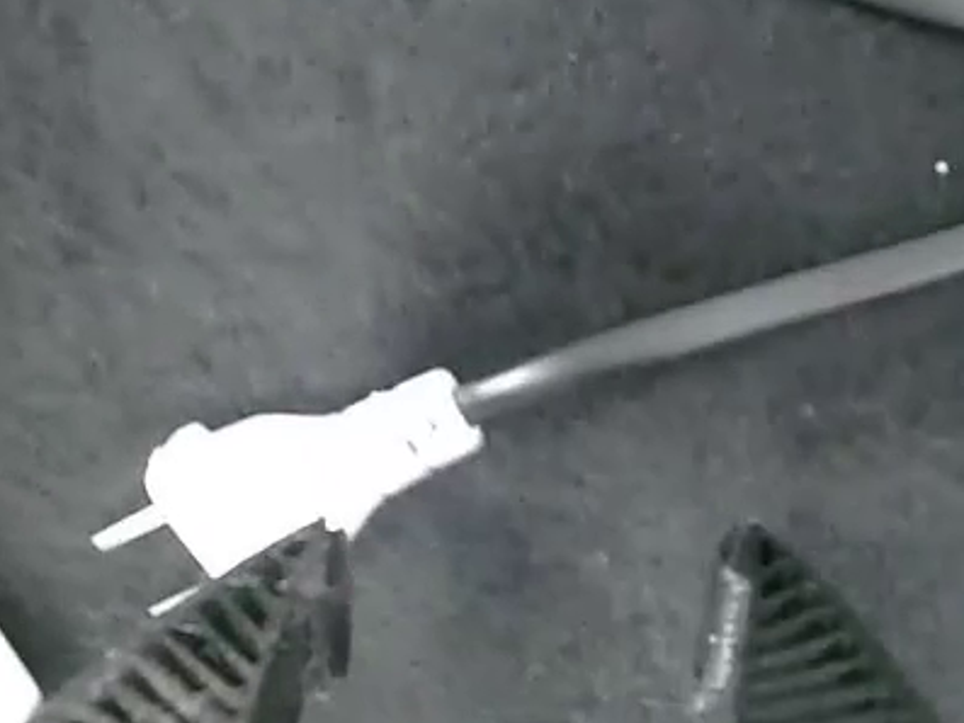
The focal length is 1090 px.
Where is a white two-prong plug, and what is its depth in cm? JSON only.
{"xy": [290, 476], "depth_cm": 13.5}
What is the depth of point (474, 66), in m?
0.116
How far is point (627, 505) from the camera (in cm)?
13.7
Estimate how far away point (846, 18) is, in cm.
11.2
